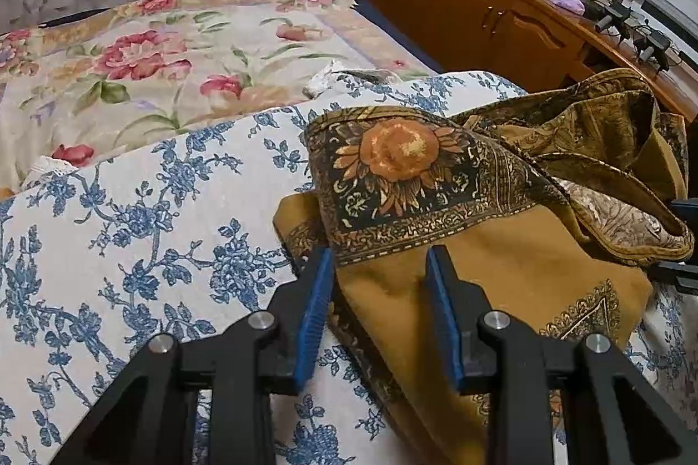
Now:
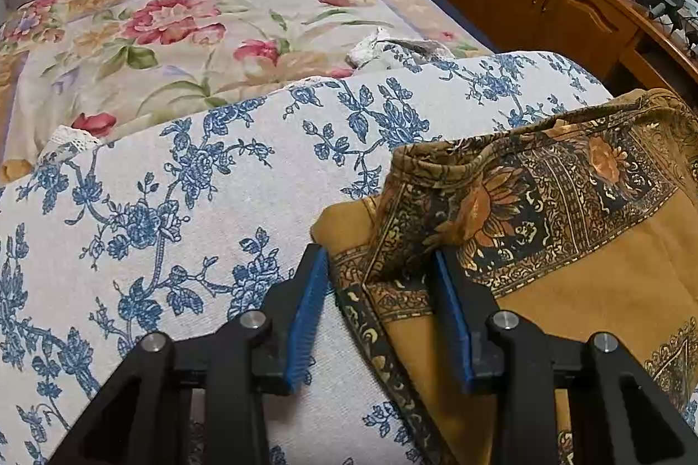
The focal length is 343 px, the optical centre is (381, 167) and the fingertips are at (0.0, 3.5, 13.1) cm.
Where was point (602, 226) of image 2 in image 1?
[521, 195]
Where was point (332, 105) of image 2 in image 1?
[287, 126]
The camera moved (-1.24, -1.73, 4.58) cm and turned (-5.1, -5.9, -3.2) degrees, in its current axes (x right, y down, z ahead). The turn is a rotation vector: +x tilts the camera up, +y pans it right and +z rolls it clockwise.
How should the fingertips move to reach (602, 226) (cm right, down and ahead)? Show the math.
Same point in image 1: (521, 195)
Lens distortion: too large to triangulate
Depth ~ 13.6 cm
Right of the camera ~ 10.4 cm
Down from the camera ~ 2.8 cm
Offset = (right, down, depth) - fingertips = (10.4, 2.8, 13.6) - (0.0, 3.5, 13.1) = (10.4, -0.7, 0.5) cm
Between the fingers? no
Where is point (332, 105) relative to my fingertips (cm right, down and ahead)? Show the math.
Same point in image 1: (287, 126)
Lens distortion: small
Without the rotation = (287, 126) rotated by (5.1, 5.9, 3.2) degrees = (326, 92)
Parallax in y = 92 - 105 = -13 px
Pixels from centre = 92 - 167 = -75 px
Depth = (focal length * move down - pixels from centre * move ahead) / parallax = (343 * (-1.73) - (-75) * 4.58) / (-13) = (-593.39 - (-343.5)) / (-13) = -249.89 / (-13) = 19.2 cm
Right of the camera = (x - centre x) * depth / focal length = (332 - 381) * 19.2 / 343 = -2.7 cm
Down from the camera = (y - centre y) * depth / focal length = (105 - 167) * 19.2 / 343 = -3.5 cm
Offset = (right, down, depth) - fingertips = (-2.7, -3.5, 19.2) - (0.0, 3.5, 13.1) = (-2.7, -7.0, 6.1) cm
Between the fingers? no
